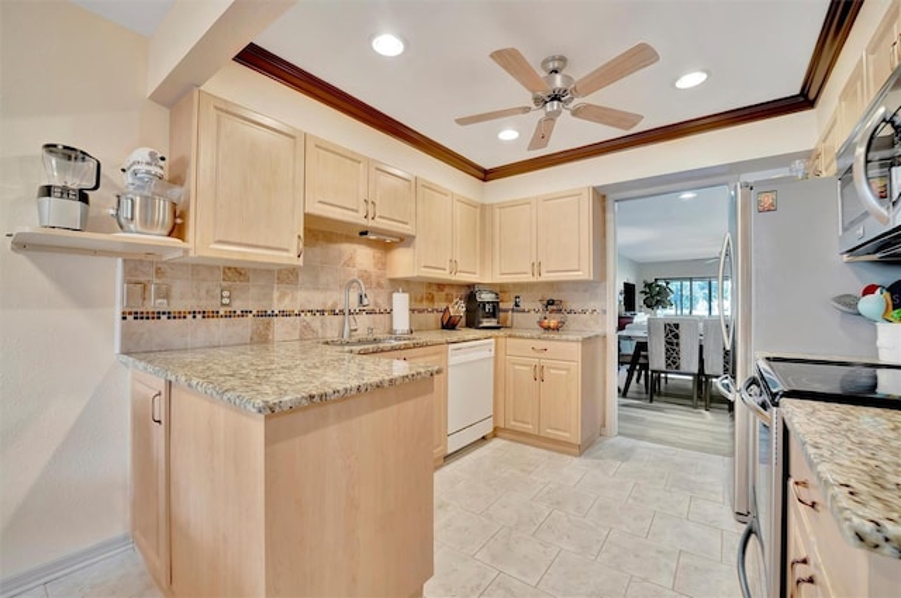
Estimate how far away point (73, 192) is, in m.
1.55
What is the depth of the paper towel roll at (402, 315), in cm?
304.3
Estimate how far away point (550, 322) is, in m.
3.60
